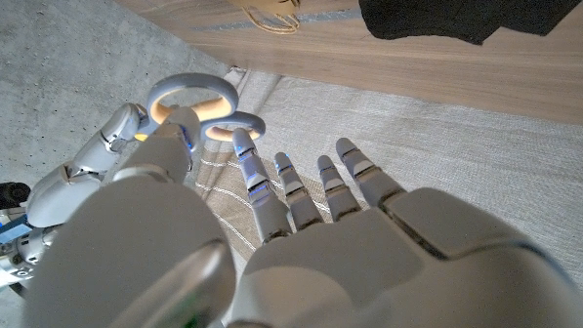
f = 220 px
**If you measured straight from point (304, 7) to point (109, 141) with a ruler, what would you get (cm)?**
Roughly 27.6 cm in a straight line.

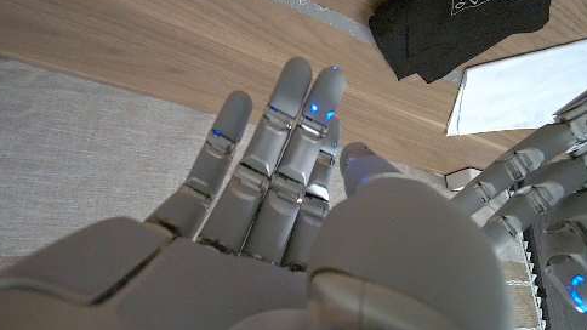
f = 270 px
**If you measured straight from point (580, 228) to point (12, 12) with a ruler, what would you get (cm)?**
Roughly 57.7 cm in a straight line.

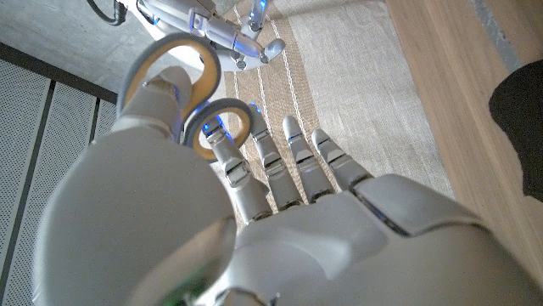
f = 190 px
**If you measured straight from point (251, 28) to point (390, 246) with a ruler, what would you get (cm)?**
Roughly 21.8 cm in a straight line.

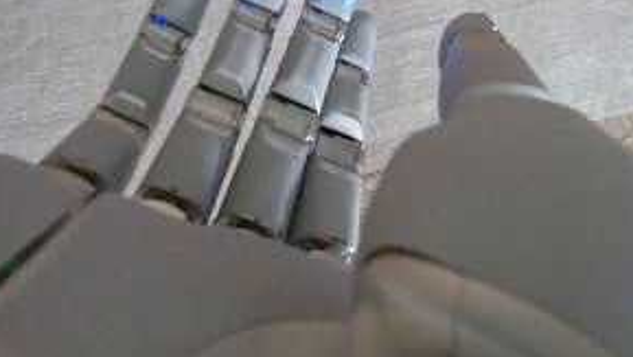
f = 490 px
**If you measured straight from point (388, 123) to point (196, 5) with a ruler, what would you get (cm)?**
Roughly 39.3 cm in a straight line.

